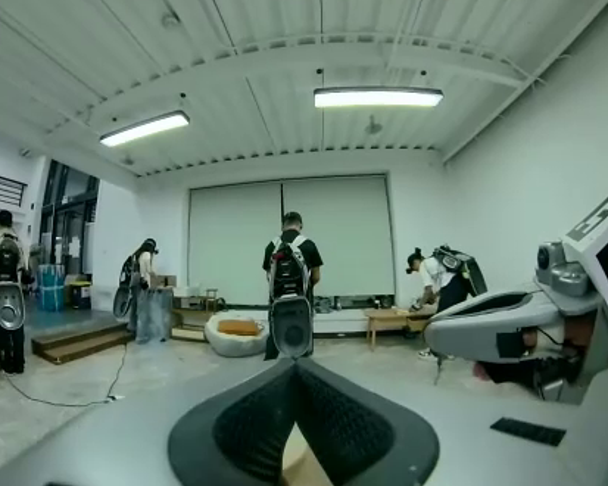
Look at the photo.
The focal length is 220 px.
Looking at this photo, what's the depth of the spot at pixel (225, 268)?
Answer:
approximately 374 centimeters
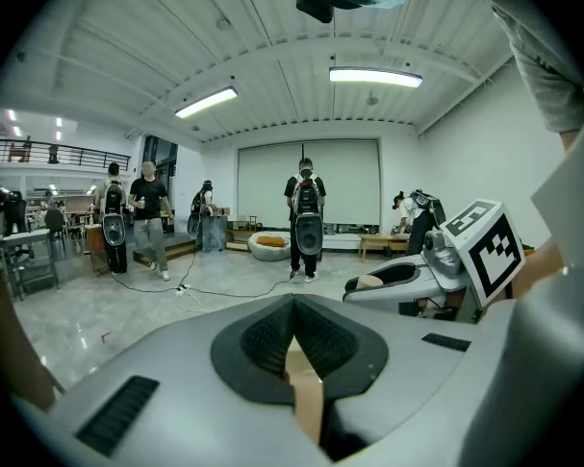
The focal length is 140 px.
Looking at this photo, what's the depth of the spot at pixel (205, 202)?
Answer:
approximately 288 centimeters
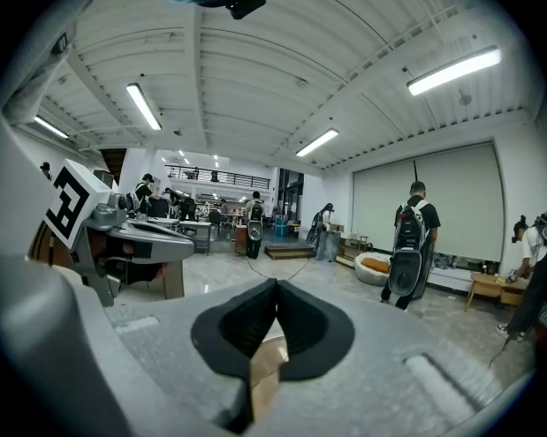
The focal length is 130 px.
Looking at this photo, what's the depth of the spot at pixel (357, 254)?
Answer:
approximately 303 centimeters
